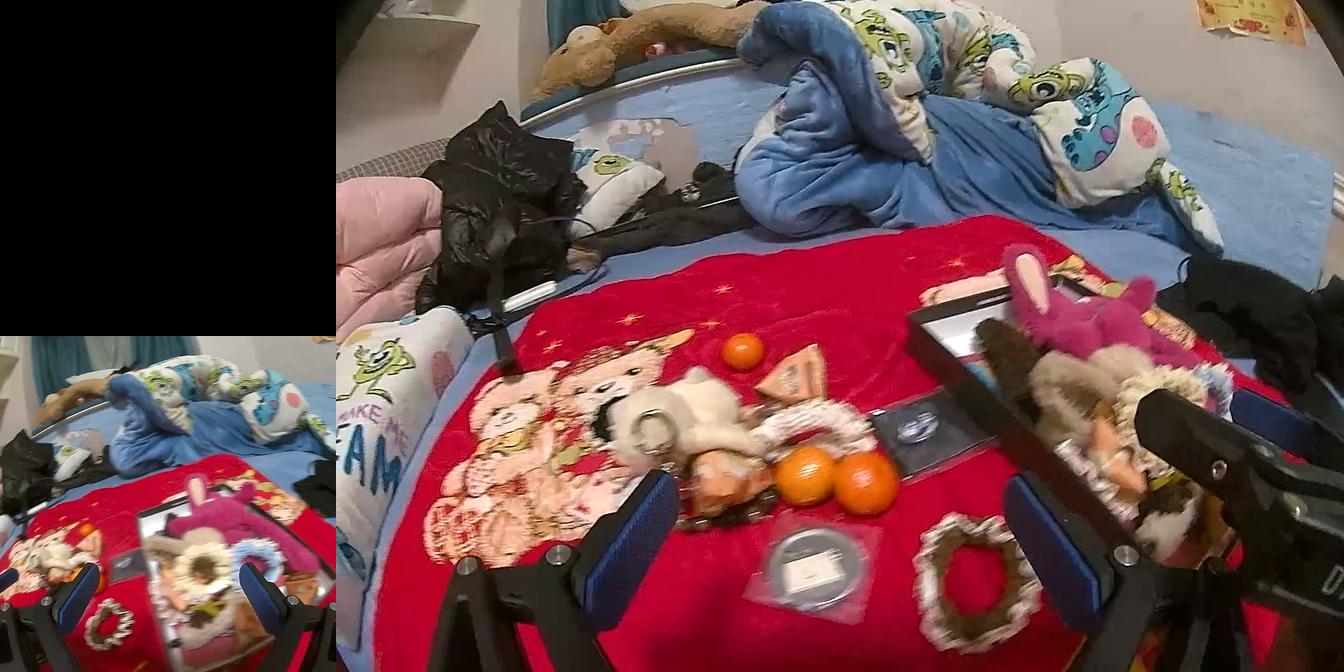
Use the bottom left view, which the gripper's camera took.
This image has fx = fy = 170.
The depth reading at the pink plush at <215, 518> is 9 in.
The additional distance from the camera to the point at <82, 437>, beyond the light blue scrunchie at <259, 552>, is 39 in.
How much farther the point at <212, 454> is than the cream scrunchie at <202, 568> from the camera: 21 in.
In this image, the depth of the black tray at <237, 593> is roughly 6 in.
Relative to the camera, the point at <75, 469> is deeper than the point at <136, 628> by 35 in.
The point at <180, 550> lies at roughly 8 in from the camera.
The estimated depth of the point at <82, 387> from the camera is 36 in.
